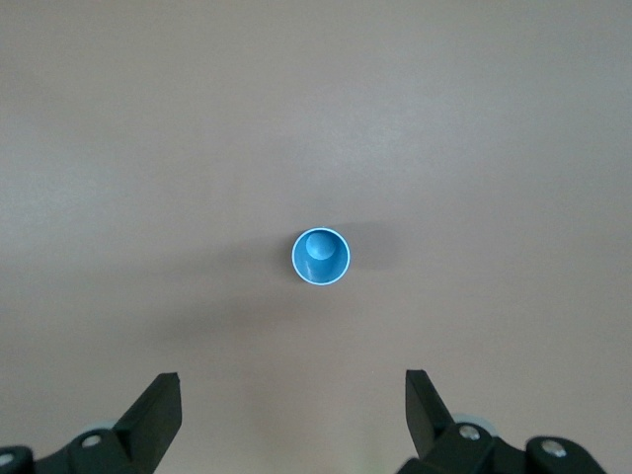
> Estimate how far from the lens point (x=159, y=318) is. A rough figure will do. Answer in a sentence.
In camera coordinates, point (x=159, y=318) has a depth of 64 cm.
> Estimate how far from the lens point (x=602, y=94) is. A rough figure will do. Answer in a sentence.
In camera coordinates, point (x=602, y=94) has a depth of 57 cm.
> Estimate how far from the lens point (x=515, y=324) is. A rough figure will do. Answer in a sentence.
In camera coordinates, point (x=515, y=324) has a depth of 63 cm.
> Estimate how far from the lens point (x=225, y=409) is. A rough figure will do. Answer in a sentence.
In camera coordinates, point (x=225, y=409) has a depth of 66 cm.
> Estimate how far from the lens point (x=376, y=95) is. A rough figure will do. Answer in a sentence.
In camera coordinates, point (x=376, y=95) has a depth of 58 cm.
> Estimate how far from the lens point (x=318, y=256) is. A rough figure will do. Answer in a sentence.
In camera coordinates, point (x=318, y=256) has a depth of 62 cm.
